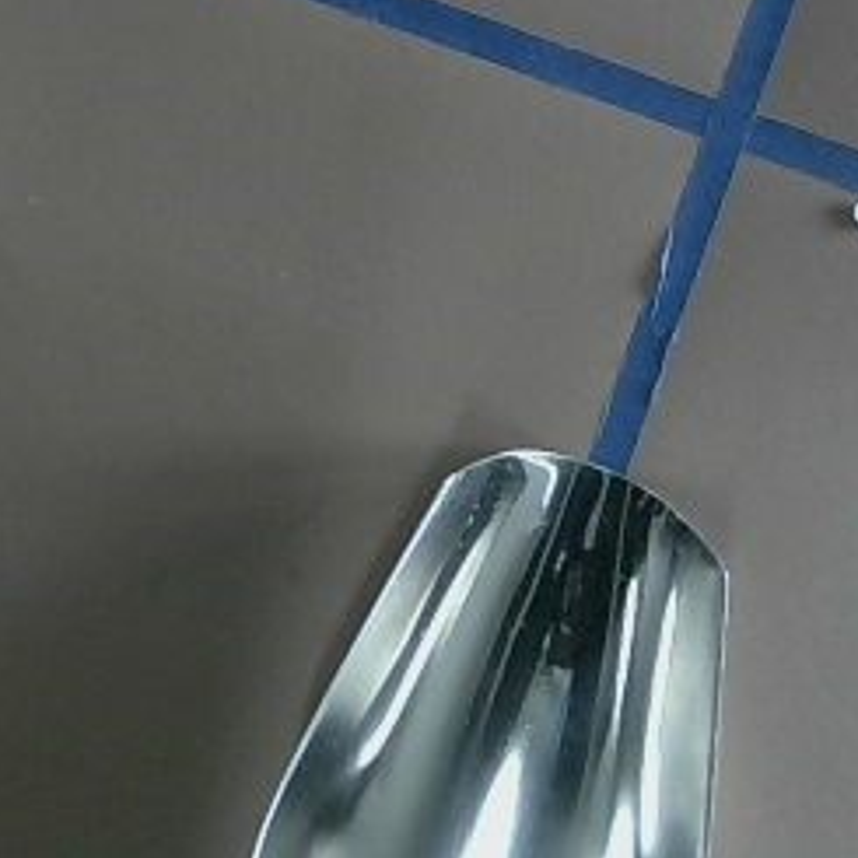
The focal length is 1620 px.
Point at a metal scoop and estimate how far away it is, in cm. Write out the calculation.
Pixel: (481, 856)
Opposite edges: (289, 767), (704, 836)
Size in the image = sqrt((704 - 289)^2 + (836 - 767)^2) = 421 px
Actual size ≈ 9.6 cm
Depth = focal length * actual size / size in the image = 1620 * 9.6 / 421 = 36.9 cm
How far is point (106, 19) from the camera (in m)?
0.396
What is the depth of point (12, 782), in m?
0.386
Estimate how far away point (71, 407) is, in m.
0.391
